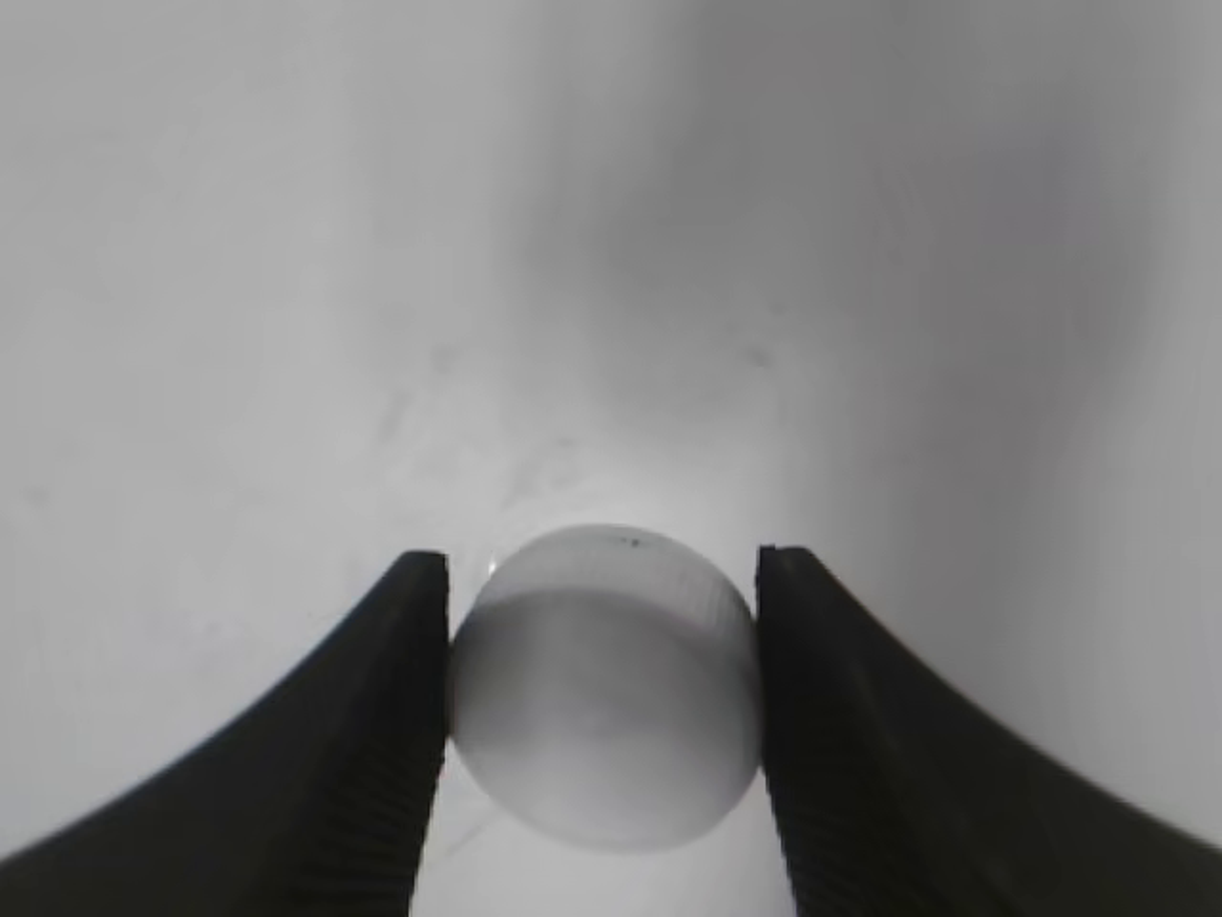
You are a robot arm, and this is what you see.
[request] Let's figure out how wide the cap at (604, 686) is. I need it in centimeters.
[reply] About 3.6 cm across.
